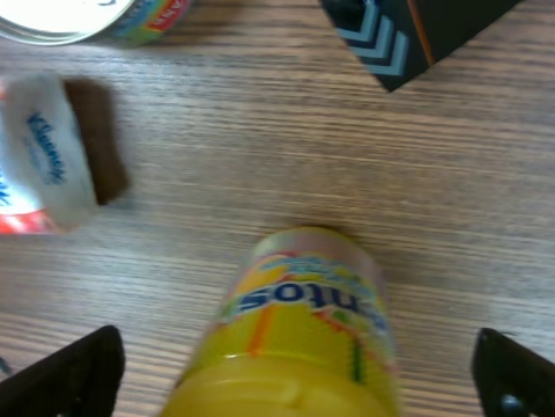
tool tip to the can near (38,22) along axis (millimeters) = 39
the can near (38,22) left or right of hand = left
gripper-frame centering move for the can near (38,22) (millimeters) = left by 70, up by 75
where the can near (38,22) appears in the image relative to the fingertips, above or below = above
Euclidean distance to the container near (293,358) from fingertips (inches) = 0.7
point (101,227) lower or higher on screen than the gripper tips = higher
